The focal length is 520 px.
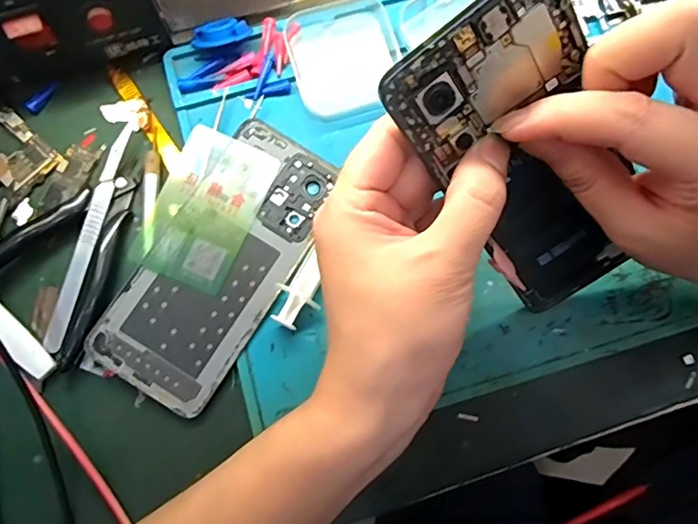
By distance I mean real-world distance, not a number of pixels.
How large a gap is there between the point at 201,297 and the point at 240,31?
15.9 centimetres

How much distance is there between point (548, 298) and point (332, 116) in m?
0.162

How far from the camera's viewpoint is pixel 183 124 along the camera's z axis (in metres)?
0.314

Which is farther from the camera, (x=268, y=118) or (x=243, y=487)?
(x=268, y=118)

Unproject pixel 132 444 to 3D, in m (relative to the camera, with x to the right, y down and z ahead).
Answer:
(-0.113, 0.095, 0.274)

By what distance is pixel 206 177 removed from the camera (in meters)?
0.296

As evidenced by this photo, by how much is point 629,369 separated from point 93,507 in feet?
0.948

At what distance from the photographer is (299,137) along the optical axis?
31.4 cm

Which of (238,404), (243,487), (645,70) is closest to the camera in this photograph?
(645,70)

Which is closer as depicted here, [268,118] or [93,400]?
[93,400]

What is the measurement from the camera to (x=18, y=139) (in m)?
0.312

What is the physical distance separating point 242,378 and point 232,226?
83 mm

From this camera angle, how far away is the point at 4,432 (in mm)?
277

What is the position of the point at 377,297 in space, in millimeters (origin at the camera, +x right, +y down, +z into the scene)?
(11, 13, 195)

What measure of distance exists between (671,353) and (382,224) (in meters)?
0.190

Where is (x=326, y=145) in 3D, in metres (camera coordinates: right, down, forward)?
(-0.014, -0.070, 0.316)

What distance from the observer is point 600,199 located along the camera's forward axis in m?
0.211

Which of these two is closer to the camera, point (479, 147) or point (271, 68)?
point (479, 147)

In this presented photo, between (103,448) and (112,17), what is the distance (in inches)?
8.98

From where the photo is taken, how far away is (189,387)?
0.912 feet

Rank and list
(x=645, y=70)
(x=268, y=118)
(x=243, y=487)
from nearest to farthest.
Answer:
(x=645, y=70) < (x=243, y=487) < (x=268, y=118)

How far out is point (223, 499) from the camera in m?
0.205

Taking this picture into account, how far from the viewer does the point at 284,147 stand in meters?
0.303
